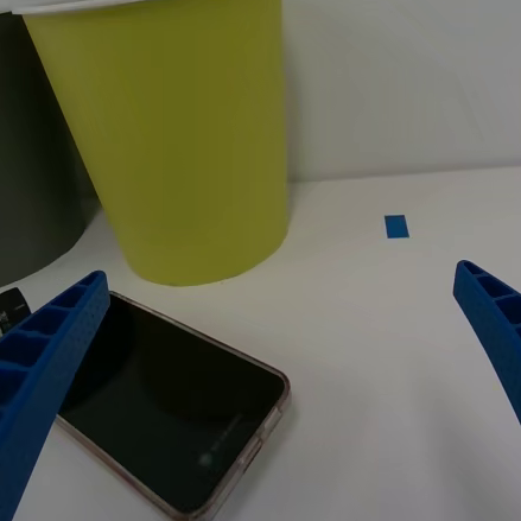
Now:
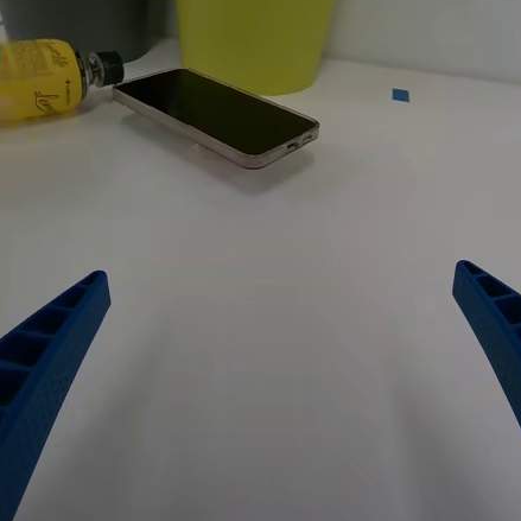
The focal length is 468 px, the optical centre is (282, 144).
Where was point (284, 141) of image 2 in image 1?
[238, 453]
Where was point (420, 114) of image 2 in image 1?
[427, 257]
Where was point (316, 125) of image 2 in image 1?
[285, 386]
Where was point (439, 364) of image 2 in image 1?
out of view
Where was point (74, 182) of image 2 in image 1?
out of view
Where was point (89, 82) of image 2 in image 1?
out of view
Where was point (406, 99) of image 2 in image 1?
[404, 231]
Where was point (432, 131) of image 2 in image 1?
[449, 288]
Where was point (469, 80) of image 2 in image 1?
[472, 171]
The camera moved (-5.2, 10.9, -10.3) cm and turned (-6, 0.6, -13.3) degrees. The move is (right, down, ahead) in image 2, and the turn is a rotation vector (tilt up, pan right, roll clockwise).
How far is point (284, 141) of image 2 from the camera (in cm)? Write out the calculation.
Match in image 1: (238, 453)
Lens distortion: small
Corrected for the turn = (238, 453) rotated by (6, -0.6, 13.3) degrees = (175, 370)
Parallax in y = 370 - 141 = 229 px
Pixels from centre = 370 - 144 = 226 px
Depth = (focal length * move down - pixels from centre * move ahead) / parallax = (468 * 10.9 - 226 * (-10.3)) / 229 = (5101.2 - (-2327.8)) / 229 = 7429 / 229 = 32.4 cm
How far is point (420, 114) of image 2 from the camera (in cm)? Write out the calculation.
Match in image 1: (427, 257)
Lens distortion: small
Corrected for the turn = (427, 257) rotated by (6, -0.6, 13.3) degrees = (395, 235)
Parallax in y = 235 - 114 = 121 px
Pixels from centre = 235 - 144 = 91 px
Depth = (focal length * move down - pixels from centre * move ahead) / parallax = (468 * 10.9 - 91 * (-10.3)) / 121 = (5101.2 - (-937.3)) / 121 = 6038.5 / 121 = 49.9 cm
